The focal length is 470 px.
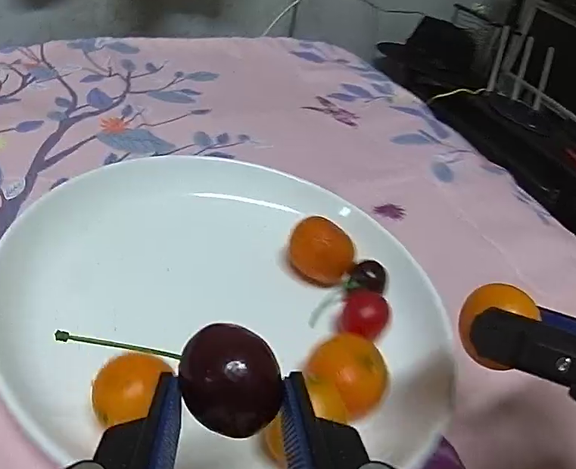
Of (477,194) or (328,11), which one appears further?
(328,11)

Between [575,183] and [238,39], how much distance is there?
0.79 meters

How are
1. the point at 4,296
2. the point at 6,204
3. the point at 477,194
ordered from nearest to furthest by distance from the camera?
the point at 4,296 → the point at 6,204 → the point at 477,194

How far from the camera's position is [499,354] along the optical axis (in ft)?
0.50

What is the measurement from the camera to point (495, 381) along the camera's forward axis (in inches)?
10.77

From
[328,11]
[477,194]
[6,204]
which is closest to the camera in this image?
[6,204]

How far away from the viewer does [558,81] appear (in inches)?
49.10

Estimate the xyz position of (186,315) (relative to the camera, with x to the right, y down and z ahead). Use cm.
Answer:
(-5.6, 4.5, 25.1)

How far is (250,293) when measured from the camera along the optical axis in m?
0.28

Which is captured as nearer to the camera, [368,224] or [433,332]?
[433,332]

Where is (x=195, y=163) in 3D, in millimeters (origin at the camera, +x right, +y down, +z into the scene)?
(-65, -52, 328)

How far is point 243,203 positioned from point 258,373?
227 mm

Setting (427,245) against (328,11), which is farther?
(328,11)

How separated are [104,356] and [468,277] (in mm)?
271

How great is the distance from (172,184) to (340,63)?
45.8cm

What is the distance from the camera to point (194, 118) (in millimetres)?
439

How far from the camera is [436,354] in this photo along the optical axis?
24.8 cm

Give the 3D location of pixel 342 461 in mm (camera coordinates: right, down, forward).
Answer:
(12, 43, 83)

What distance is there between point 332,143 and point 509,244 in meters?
0.20

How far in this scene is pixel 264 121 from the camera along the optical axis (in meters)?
0.47

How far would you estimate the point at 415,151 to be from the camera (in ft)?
1.63

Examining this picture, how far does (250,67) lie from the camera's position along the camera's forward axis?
0.59 metres

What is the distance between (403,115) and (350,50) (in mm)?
800
